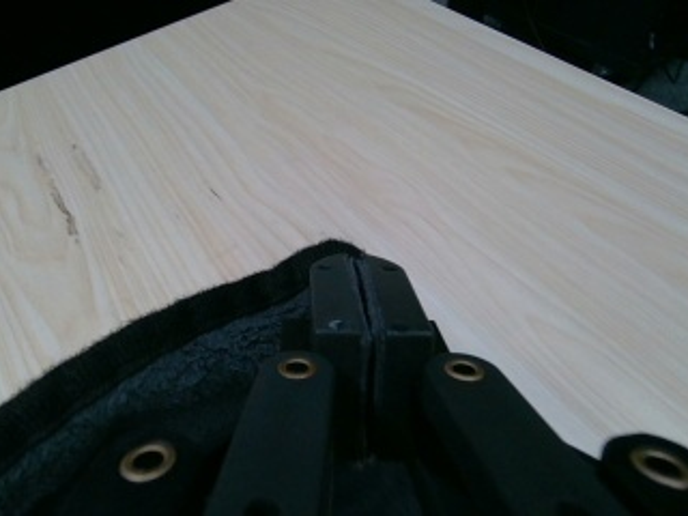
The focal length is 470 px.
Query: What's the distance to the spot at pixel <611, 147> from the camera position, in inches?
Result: Close to 11.3 inches.
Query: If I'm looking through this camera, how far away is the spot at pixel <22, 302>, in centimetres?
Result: Roughly 23.3 centimetres.
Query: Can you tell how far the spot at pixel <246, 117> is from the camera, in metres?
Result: Looks like 0.321 metres.
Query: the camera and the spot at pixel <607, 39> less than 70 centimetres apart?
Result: Nope
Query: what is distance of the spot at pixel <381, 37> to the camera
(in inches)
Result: I'd say 14.9 inches.
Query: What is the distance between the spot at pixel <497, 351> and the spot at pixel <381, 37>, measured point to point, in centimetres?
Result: They're about 27.8 centimetres apart.
